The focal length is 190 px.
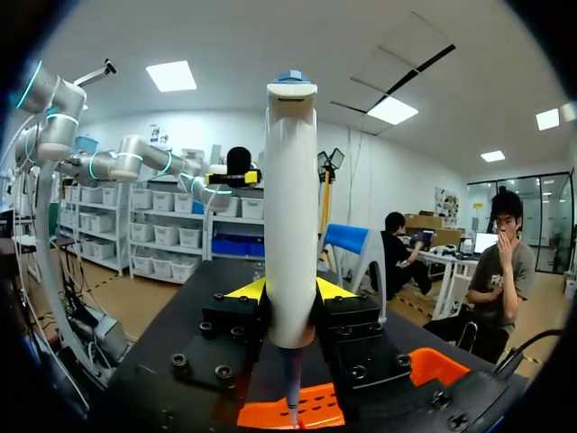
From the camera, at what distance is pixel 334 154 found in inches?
81.34

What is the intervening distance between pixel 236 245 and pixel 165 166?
1495 millimetres

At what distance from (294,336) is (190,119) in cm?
325.3

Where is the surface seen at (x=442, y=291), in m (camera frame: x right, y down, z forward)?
(1.450, 0.784, 1.289)

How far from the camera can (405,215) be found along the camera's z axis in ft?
9.976

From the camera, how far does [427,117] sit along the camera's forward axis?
2097 mm

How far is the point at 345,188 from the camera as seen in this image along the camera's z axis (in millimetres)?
2968

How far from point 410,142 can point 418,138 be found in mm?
242

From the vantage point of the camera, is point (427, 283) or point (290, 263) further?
point (427, 283)

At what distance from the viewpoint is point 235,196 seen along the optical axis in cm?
251.4

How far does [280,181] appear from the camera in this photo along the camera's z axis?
75 millimetres

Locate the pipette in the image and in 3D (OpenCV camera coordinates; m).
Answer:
(290, 217), at (-0.001, 0.003, 0.076)

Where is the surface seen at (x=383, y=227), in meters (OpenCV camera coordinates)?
(1.630, 0.303, 3.121)

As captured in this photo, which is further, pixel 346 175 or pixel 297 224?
pixel 346 175

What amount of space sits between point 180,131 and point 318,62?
88.02 inches

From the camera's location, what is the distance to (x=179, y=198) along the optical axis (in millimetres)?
2015

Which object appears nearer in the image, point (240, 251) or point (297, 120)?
point (297, 120)

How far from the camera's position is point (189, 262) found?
2083 mm
